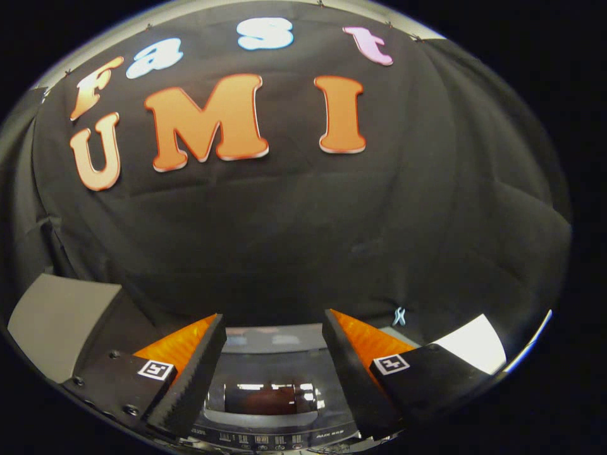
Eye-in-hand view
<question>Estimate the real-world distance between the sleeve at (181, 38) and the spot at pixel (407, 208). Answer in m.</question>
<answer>not visible</answer>
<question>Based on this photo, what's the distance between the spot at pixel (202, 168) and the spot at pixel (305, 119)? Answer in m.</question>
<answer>approx. 0.368 meters</answer>
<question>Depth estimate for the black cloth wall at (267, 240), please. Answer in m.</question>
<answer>approx. 0.703 meters</answer>
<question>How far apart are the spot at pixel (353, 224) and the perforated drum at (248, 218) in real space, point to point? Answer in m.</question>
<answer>not in frame</answer>
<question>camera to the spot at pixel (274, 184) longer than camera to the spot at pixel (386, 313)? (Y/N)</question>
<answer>N</answer>
